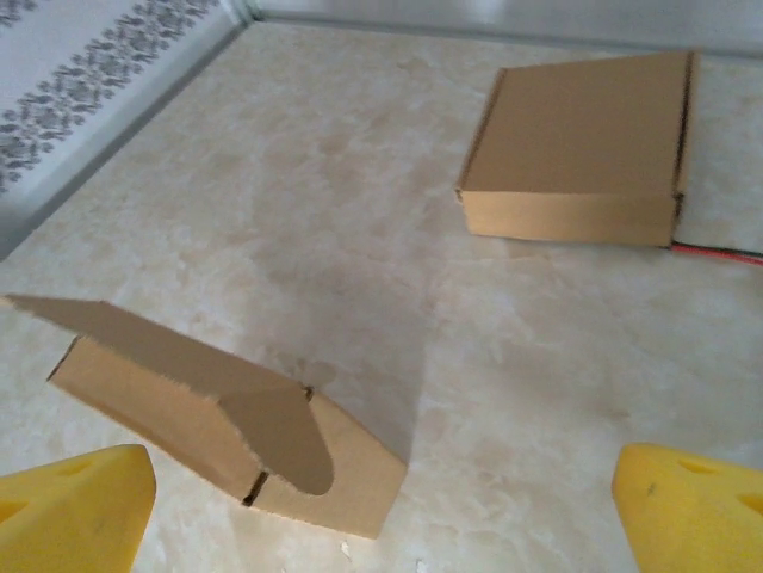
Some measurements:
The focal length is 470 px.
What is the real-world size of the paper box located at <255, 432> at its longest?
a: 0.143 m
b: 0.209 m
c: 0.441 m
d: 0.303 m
b
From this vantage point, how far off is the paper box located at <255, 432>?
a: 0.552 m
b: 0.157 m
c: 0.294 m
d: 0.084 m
b
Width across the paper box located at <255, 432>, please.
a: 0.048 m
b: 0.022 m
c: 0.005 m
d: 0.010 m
a
